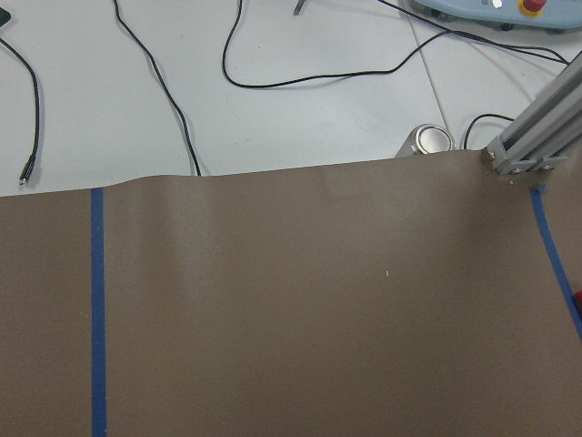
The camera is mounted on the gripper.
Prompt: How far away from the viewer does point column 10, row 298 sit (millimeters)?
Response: 326 millimeters from the camera.

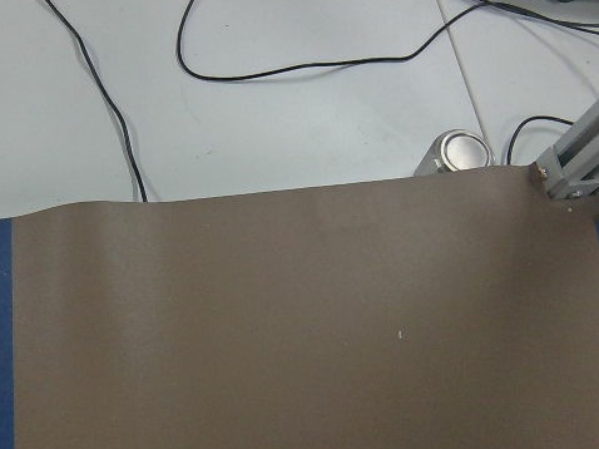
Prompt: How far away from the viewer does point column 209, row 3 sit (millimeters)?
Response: 599 millimeters from the camera.

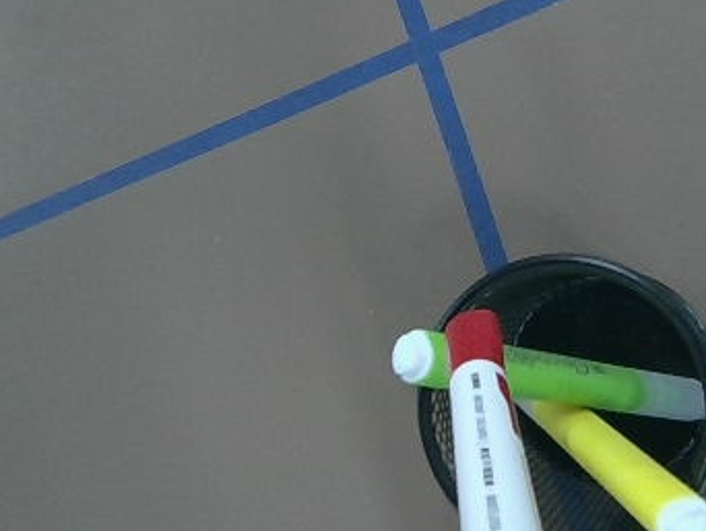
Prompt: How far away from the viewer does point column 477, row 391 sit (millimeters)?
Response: 221 millimeters from the camera.

